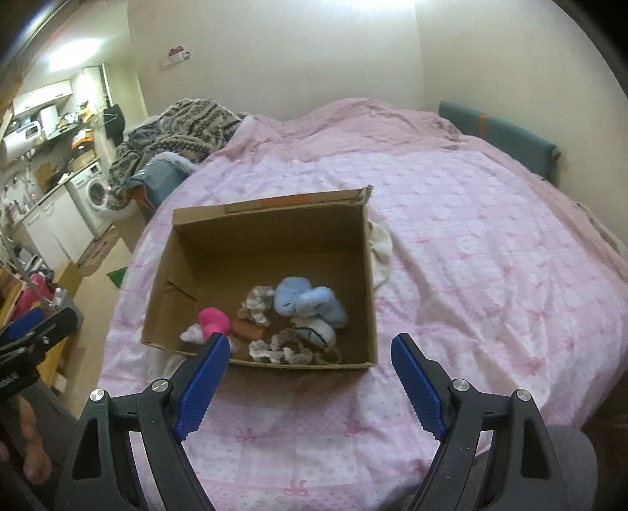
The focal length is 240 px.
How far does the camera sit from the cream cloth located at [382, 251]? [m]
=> 0.398 m.
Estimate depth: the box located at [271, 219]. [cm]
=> 31.0 cm.
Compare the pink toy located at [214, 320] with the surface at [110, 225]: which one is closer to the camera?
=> The pink toy located at [214, 320].
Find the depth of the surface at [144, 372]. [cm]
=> 30.2 cm.
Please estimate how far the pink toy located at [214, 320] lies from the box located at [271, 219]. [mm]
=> 158 mm.
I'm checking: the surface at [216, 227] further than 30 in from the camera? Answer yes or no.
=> No.
